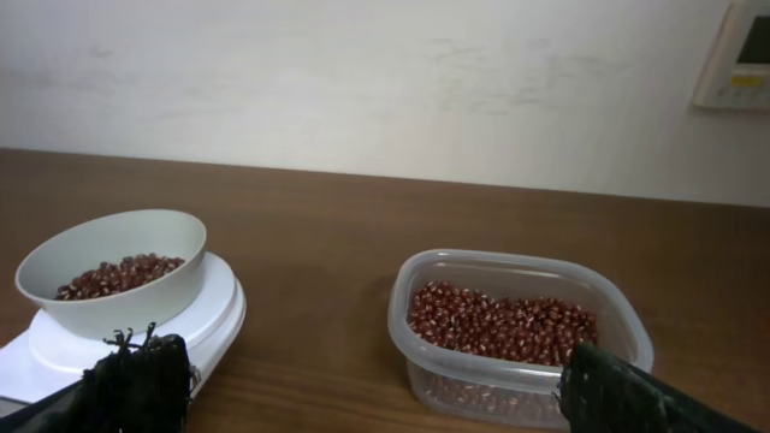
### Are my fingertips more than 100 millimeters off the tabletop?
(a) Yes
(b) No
(a) Yes

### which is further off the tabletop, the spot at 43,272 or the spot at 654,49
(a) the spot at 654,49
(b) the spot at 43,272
(a) the spot at 654,49

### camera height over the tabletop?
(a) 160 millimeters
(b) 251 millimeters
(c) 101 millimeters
(b) 251 millimeters

